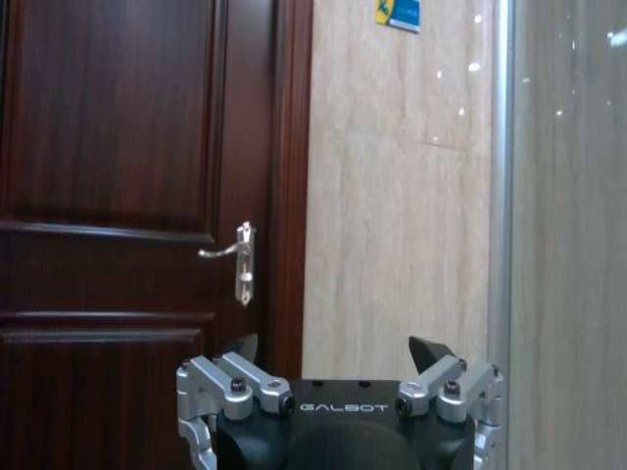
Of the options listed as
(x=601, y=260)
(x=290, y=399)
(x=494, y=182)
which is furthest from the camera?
(x=601, y=260)

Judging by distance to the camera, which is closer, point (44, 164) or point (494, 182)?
point (44, 164)

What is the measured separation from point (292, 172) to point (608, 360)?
98.4cm

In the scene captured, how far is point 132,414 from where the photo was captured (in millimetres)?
695

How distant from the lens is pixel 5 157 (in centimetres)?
64.3

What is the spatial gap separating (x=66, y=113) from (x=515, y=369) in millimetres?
1155

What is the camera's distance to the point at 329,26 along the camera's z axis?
73.6cm

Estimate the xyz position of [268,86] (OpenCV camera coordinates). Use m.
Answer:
(-0.124, -0.285, 0.786)

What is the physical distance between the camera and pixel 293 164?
687 mm

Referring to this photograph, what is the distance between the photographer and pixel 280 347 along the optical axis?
66.7cm

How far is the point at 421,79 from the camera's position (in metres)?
0.793

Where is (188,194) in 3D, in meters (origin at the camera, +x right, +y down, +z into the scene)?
(-0.301, -0.080, 0.734)

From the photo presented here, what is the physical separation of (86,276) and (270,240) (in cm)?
39.6

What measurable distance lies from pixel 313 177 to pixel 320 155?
42 mm

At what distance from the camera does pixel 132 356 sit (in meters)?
0.697

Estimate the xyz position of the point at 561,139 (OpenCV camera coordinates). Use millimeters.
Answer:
(676, -212, 887)

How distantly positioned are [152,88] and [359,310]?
603 mm

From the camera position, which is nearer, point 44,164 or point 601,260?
point 44,164

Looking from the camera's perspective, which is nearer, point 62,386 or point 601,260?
point 62,386

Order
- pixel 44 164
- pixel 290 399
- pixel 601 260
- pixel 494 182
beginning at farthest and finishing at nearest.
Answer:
1. pixel 601 260
2. pixel 494 182
3. pixel 44 164
4. pixel 290 399

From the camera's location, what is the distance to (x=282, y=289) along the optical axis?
2.204ft

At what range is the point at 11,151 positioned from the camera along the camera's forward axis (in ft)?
2.118

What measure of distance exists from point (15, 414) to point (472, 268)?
1036 millimetres
